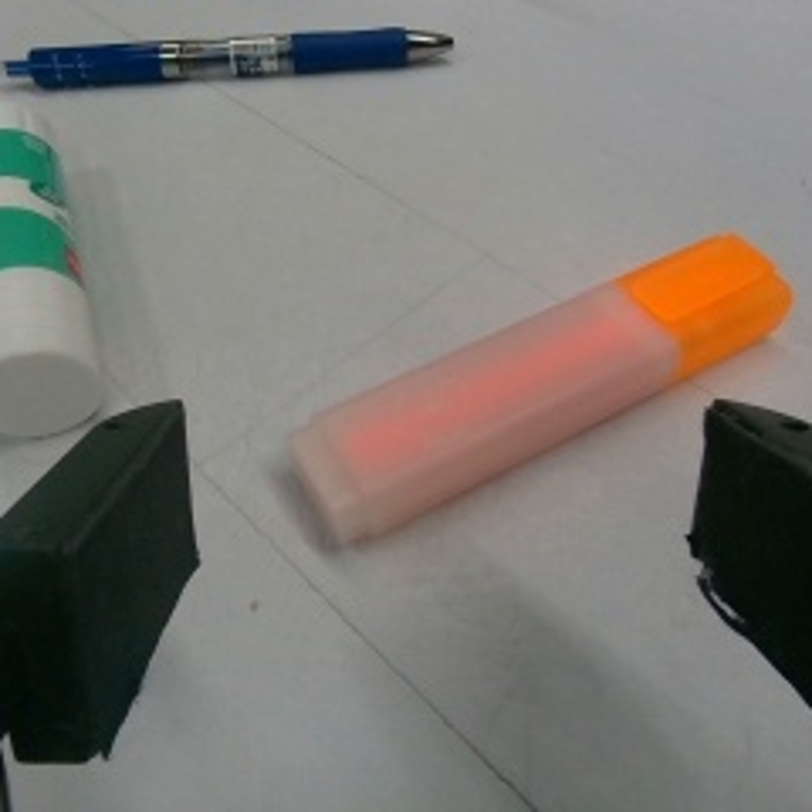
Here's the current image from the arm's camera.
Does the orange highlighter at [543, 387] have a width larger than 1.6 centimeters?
yes
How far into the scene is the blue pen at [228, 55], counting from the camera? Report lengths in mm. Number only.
241
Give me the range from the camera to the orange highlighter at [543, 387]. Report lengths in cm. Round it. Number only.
15
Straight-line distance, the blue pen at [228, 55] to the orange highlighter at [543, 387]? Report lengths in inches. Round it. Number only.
7
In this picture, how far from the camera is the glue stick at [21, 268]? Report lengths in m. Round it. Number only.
0.15
